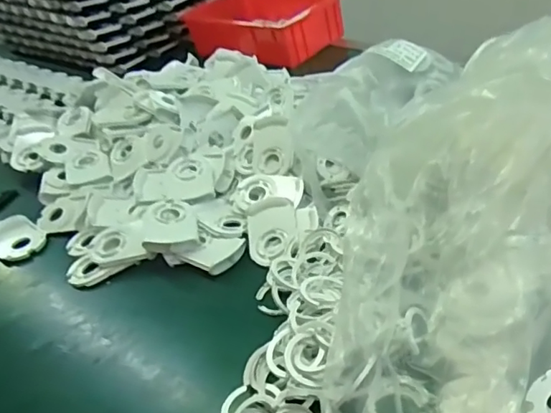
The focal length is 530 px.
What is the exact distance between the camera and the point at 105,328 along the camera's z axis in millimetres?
596

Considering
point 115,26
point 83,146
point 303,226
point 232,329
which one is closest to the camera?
point 232,329

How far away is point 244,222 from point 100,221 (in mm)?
177

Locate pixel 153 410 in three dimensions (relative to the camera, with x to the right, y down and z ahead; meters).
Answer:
(-0.105, 0.185, 0.488)

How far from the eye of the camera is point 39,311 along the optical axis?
25.95 inches

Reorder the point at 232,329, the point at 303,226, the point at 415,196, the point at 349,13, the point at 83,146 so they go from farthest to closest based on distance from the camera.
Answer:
the point at 349,13, the point at 83,146, the point at 303,226, the point at 232,329, the point at 415,196

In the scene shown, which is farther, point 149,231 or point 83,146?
point 83,146

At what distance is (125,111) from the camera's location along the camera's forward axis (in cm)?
92.3

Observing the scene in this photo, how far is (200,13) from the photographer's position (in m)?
1.328

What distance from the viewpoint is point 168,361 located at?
534mm

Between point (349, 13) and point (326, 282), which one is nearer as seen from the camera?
point (326, 282)

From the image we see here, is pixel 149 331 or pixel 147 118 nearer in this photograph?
pixel 149 331

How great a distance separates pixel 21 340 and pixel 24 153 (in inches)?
14.72

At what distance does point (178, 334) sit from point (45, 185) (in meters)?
0.394

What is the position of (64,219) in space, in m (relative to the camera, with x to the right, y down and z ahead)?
(-0.267, 0.024, 0.786)

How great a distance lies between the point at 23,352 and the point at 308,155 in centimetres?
36.9

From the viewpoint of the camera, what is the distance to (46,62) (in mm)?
1424

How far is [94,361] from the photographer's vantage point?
1.837 feet

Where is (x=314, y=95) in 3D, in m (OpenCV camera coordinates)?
(0.054, -0.130, 0.658)

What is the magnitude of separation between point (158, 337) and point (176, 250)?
0.108 m

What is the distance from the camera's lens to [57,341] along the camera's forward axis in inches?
23.70

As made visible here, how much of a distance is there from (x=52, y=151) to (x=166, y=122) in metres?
0.173

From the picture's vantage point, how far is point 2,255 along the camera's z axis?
0.759 metres
